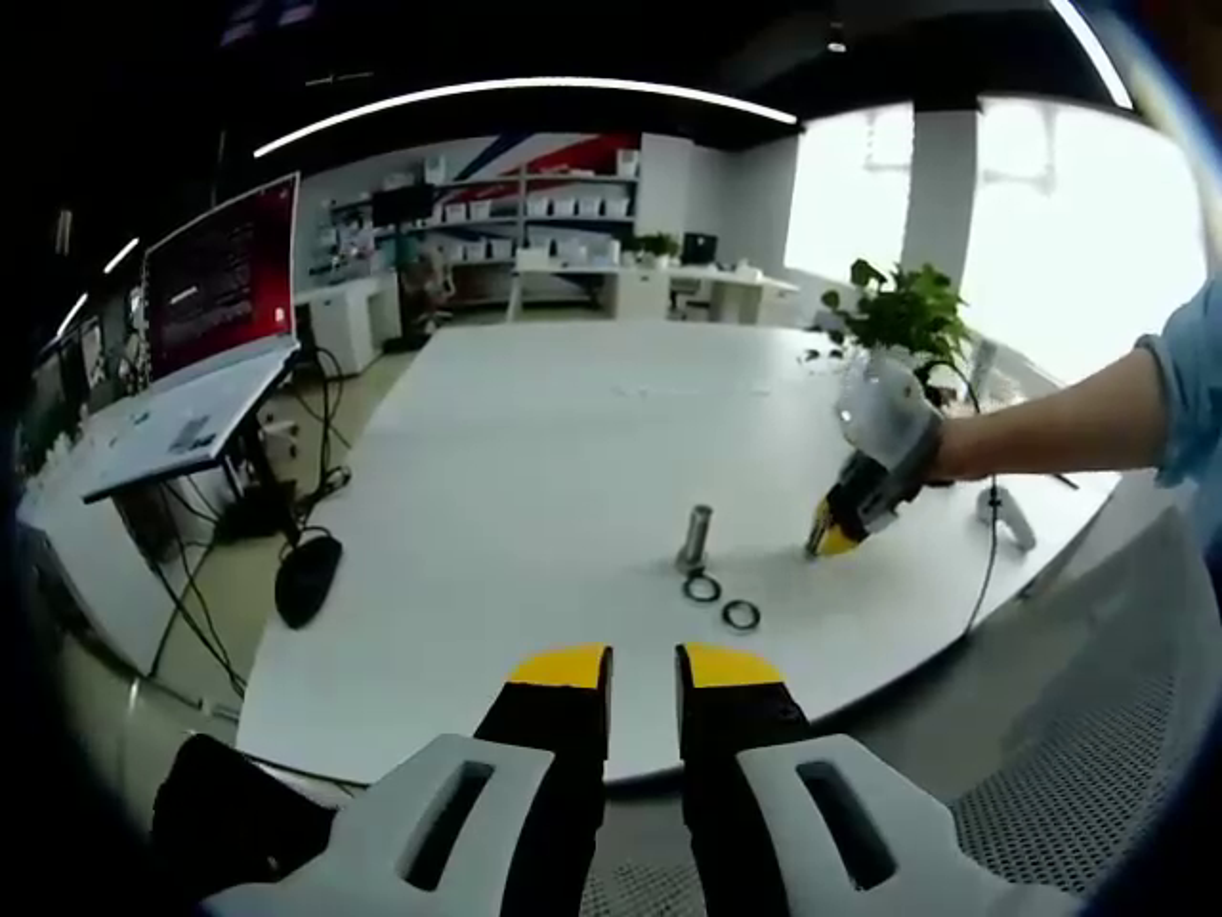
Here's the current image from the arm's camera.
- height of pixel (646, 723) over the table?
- 0.0 cm
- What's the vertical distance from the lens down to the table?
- 28.5 cm
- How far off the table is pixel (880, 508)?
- 9.9 cm
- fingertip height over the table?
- 17.5 cm
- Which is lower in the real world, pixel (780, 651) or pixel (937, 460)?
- Pixel (780, 651)
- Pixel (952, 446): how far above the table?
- 17.3 cm
